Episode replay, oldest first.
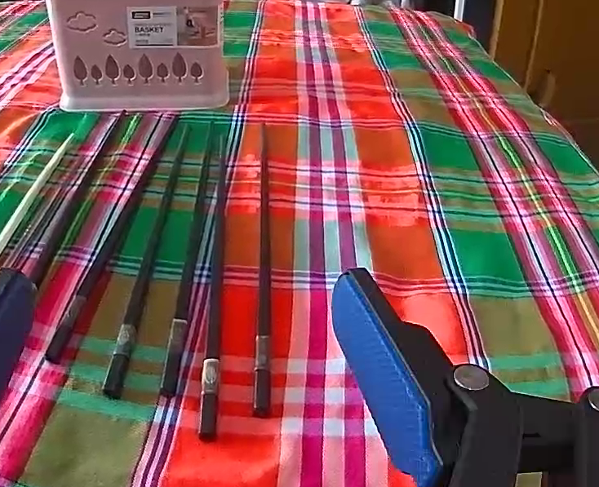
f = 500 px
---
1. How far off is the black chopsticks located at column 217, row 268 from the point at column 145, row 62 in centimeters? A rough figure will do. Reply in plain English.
21 centimetres
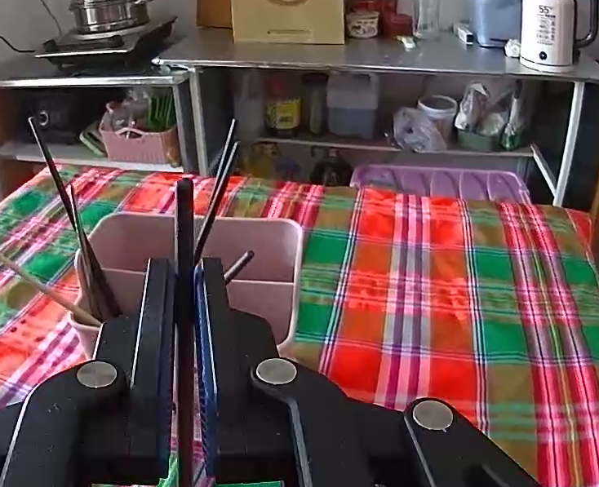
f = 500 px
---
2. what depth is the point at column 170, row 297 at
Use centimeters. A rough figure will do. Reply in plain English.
It's roughly 11 centimetres from the lens.
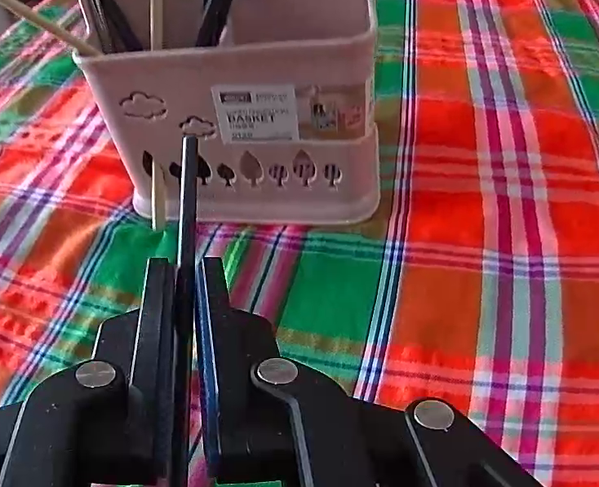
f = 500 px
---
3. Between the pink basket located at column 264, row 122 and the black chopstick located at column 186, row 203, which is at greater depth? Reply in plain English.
The pink basket lies farther out.
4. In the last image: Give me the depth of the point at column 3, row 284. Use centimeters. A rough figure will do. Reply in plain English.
Roughly 26 centimetres from the viewpoint.
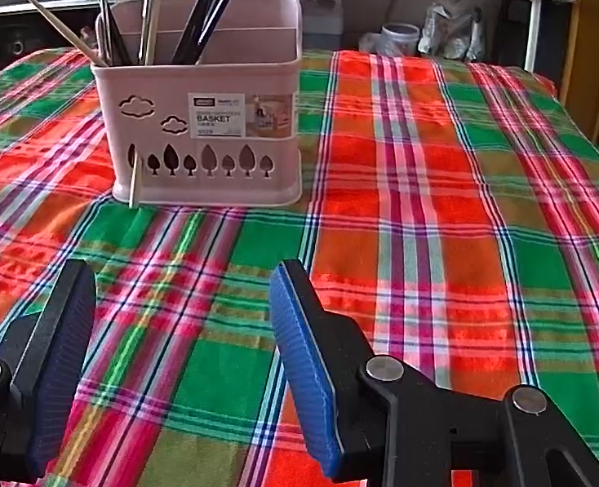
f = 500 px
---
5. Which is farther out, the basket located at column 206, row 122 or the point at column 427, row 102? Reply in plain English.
My answer is the point at column 427, row 102.
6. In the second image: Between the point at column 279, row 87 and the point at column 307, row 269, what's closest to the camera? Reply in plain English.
Pretty sure it's the point at column 307, row 269.
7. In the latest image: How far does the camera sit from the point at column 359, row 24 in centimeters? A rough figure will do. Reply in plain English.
Looks like 155 centimetres.
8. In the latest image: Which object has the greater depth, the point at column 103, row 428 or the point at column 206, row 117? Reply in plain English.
the point at column 206, row 117
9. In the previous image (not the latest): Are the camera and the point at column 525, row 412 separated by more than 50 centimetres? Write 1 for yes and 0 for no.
0
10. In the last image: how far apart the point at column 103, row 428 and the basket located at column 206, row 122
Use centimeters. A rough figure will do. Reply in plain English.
Roughly 21 centimetres in a straight line.
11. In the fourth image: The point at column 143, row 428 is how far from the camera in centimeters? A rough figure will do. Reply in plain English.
22 centimetres, roughly.
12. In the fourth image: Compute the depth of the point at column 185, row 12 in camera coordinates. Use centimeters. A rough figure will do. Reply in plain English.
Roughly 37 centimetres.
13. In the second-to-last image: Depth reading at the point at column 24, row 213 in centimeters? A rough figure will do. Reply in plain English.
Roughly 29 centimetres.
